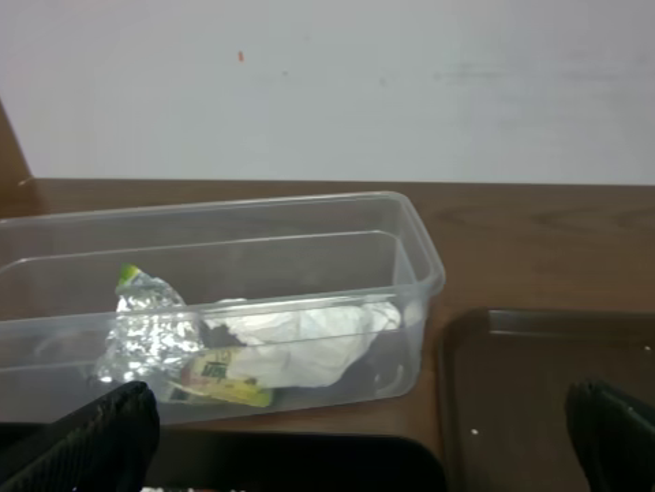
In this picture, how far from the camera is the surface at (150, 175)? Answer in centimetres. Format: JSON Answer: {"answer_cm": 67.3}
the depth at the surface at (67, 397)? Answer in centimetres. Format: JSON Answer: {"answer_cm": 28.3}
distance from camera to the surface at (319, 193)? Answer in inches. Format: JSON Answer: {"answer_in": 23.5}
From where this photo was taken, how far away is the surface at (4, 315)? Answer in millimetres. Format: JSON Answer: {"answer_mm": 344}
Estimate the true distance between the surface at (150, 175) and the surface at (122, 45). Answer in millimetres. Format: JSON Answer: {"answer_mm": 176}
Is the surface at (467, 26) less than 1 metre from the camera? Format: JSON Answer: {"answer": true}
